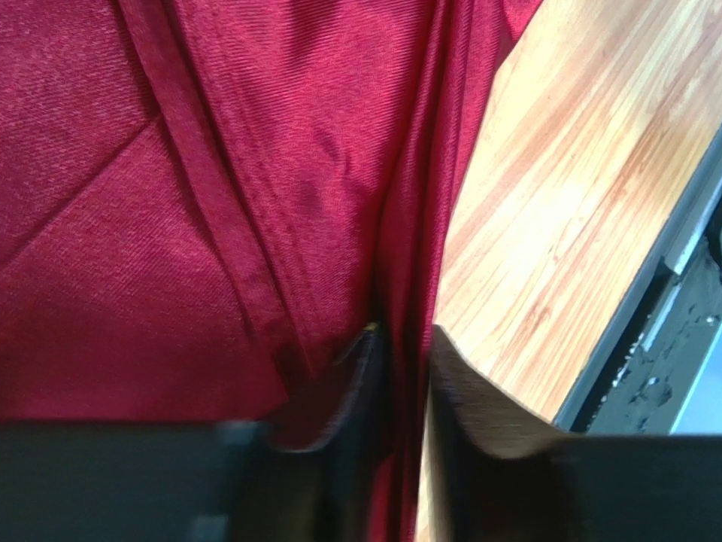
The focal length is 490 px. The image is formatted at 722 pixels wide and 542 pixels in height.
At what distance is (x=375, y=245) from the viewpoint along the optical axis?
14.3cm

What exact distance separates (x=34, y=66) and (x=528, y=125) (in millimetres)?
152

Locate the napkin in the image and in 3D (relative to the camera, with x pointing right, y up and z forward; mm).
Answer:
(143, 226), at (-46, 9, 108)

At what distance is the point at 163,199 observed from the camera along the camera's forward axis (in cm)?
10.9

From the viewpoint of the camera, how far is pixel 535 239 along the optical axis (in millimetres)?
199

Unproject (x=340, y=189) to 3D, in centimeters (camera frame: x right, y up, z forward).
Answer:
(-0.5, 2.2, 13.3)

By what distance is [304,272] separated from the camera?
131 mm

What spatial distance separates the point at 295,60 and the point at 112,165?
4.8 cm

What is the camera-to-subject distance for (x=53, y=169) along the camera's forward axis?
9.7 cm

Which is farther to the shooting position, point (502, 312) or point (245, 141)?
point (502, 312)

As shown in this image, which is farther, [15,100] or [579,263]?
[579,263]

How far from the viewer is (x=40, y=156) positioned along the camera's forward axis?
95 mm

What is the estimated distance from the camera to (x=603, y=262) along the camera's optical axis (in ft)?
0.788

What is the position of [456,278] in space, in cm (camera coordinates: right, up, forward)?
(3.5, -0.3, 17.4)

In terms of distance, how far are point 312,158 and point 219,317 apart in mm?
46

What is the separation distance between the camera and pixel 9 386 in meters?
0.099

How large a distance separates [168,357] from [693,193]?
322 mm

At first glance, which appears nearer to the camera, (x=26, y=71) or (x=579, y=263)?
(x=26, y=71)
